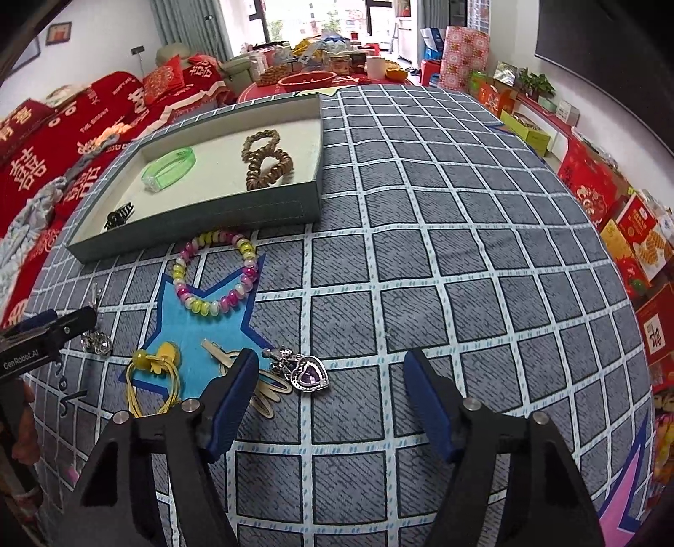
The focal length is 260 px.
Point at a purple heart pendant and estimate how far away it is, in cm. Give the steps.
Position in the image: (311, 375)
Edge pixels: (290, 384), (300, 354)
Size in the image = sqrt((300 - 290)^2 + (384 - 354)^2) = 32 px
Real size: about 1.6 cm
Distance from the camera = focal length * real size / size in the image = 260 * 1.6 / 32 = 13.0 cm
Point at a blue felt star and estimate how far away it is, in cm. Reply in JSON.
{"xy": [197, 332], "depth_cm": 14.3}
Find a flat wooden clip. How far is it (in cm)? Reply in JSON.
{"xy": [263, 394], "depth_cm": 12.1}
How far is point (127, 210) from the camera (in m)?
0.21
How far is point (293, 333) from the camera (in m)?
0.14
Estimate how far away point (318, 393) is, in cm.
12.0
